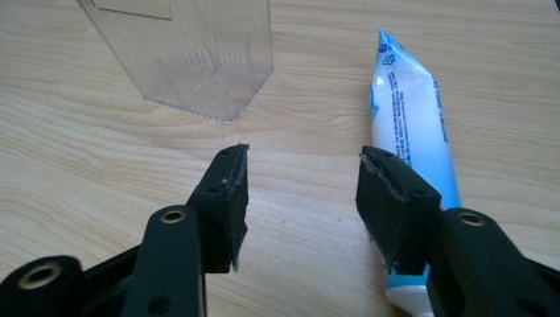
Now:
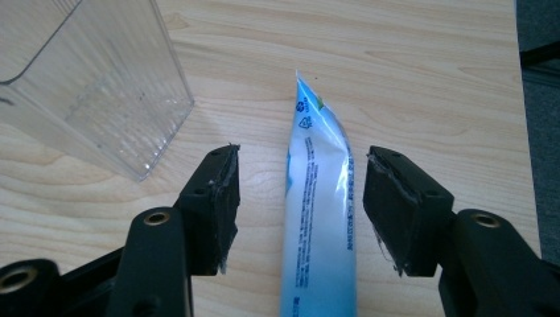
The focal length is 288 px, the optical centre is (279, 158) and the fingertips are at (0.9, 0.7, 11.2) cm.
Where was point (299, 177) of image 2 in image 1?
[385, 103]
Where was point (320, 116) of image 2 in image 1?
[402, 55]
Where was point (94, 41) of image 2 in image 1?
out of view
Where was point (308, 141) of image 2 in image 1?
[391, 76]
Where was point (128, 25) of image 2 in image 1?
out of view
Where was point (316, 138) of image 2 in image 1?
[399, 70]
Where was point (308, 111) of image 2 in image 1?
[391, 50]
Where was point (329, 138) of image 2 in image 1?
[412, 69]
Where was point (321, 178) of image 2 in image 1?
[409, 98]
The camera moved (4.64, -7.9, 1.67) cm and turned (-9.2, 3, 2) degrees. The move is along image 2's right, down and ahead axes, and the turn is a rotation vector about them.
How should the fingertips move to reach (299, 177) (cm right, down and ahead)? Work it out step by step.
In image 1: (385, 103)
Lens distortion: small
With the camera's turn undone = (385, 103) rotated by (9.2, -3, -2) degrees = (370, 51)
Shift in y = 51 - 177 = -126 px
Pixels from centre = 51 - 158 = -107 px
Depth = (focal length * move down - pixels from centre * move ahead) / shift = (288 * (-7.9) - (-107) * 1.67) / (-126) = (-2275.2 - (-178.69)) / (-126) = -2096.51 / (-126) = 16.6 cm
Right of the camera = (x - centre x) * depth / focal length = (299 - 279) * 16.6 / 288 = 1.2 cm
Down from the camera = (y - centre y) * depth / focal length = (177 - 158) * 16.6 / 288 = 1.1 cm
From the fingertips = (right, down, depth) - fingertips = (1.2, 1.1, 16.6) - (0.9, 0.7, 11.2) = (0.3, 0.4, 5.4) cm
Between the fingers? no
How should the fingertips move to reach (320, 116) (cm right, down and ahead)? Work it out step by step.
In image 1: (402, 55)
Lens distortion: small
With the camera's turn undone = (402, 55) rotated by (9.2, -3, -2) degrees = (388, -2)
Shift in y = -2 - 116 = -118 px
Pixels from centre = -2 - 158 = -160 px
Depth = (focal length * move down - pixels from centre * move ahead) / shift = (288 * (-7.9) - (-160) * 1.67) / (-118) = (-2275.2 - (-267.2)) / (-118) = -2008 / (-118) = 17.0 cm
Right of the camera = (x - centre x) * depth / focal length = (320 - 279) * 17.0 / 288 = 2.4 cm
Down from the camera = (y - centre y) * depth / focal length = (116 - 158) * 17.0 / 288 = -2.5 cm
From the fingertips = (right, down, depth) - fingertips = (2.4, -2.5, 17.0) - (0.9, 0.7, 11.2) = (1.5, -3.2, 5.8) cm
Between the fingers? no
